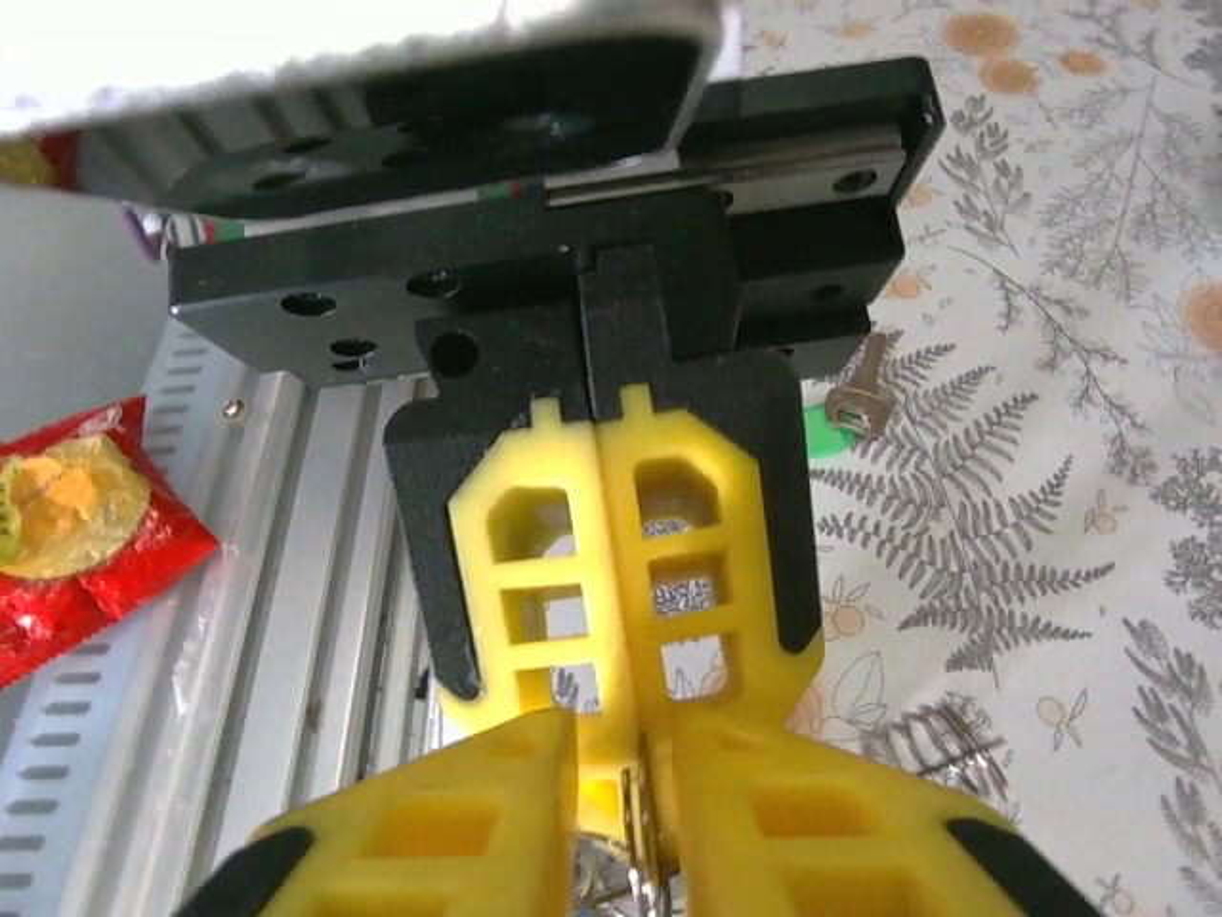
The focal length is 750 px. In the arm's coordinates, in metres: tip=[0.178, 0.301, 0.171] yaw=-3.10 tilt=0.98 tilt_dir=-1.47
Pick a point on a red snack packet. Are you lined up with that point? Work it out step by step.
Red snack packet: pixel (58, 537)
Spot straight below the gripper: (666, 837)
Offset right in the image ≈ -0.219 m
Offset up in the image ≈ 0.100 m
Image right, in the arm's axes = (cos(yaw), sin(yaw)) = (cos(-3.10), sin(-3.10)) = (-0.999, -0.042)
Image up, in the arm's axes = (-sin(yaw), cos(yaw)) = (0.042, -0.999)
Move = offset right * image right + offset up * image up = -0.219 * (-0.999, -0.042) + 0.100 * (0.042, -0.999) = (0.223, -0.091) m
New position = tip + move = (0.178, 0.301) + (0.223, -0.091) = (0.401, 0.210) m
Distance to move = sqrt(0.223^2 + (-0.091)^2) = 0.241 m
Lined up (within 0.02 m)? 0.241 >= 0.02, so no
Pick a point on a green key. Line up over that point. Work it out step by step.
Green key: pixel (841, 409)
Spot straight below the gripper: (666, 837)
Offset right in the image ≈ 0.076 m
Offset up in the image ≈ 0.150 m
Image right, in the arm's axes = (cos(yaw), sin(yaw)) = (cos(-3.10), sin(-3.10)) = (-0.999, -0.042)
Image up, in the arm's axes = (-sin(yaw), cos(yaw)) = (0.042, -0.999)
Move = offset right * image right + offset up * image up = 0.076 * (-0.999, -0.042) + 0.150 * (0.042, -0.999) = (-0.070, -0.153) m
New position = tip + move = (0.178, 0.301) + (-0.070, -0.153) = (0.108, 0.148) m
Distance to move = sqrt((-0.070)^2 + (-0.153)^2) = 0.168 m
Lined up already (within 0.02 m)? 0.168 >= 0.02, so no
